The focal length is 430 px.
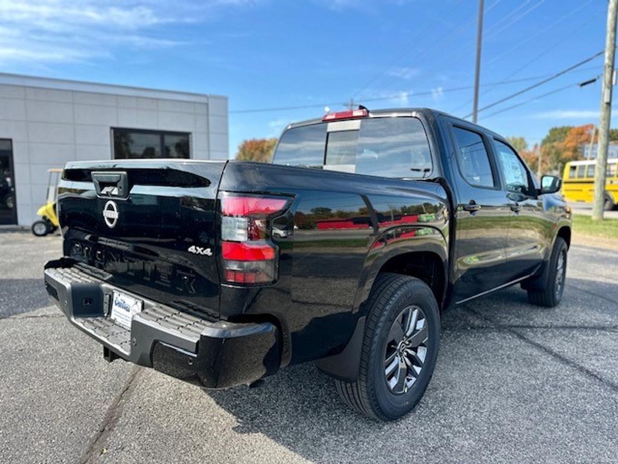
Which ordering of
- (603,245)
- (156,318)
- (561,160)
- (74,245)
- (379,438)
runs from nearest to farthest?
(156,318)
(379,438)
(74,245)
(603,245)
(561,160)

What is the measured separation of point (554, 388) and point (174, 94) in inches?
518

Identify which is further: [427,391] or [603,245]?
[603,245]

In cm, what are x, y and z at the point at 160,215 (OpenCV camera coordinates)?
(-73, -8, 213)

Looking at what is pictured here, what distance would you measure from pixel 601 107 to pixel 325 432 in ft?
53.4

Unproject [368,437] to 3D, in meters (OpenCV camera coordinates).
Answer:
(0.34, 1.18, 2.50)

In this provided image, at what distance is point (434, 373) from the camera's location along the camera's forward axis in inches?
131

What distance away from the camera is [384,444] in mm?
2432

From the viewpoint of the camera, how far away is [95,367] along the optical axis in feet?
10.9

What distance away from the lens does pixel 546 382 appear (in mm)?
3207

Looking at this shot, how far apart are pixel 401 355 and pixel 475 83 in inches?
743

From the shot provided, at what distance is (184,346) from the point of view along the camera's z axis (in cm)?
187

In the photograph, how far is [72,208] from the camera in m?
2.88

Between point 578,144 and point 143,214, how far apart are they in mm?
91959

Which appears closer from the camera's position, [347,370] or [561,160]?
[347,370]

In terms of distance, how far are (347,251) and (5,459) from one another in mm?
2075

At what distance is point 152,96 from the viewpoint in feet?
43.7

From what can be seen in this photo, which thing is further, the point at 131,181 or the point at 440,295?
the point at 440,295

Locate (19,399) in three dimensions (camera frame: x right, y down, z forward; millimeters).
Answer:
(-1896, 1095, 2832)

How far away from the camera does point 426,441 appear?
2461 mm

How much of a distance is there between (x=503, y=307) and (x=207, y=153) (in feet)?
36.1

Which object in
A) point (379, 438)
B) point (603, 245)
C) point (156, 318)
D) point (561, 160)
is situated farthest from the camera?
point (561, 160)

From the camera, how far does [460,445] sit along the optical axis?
7.97 ft
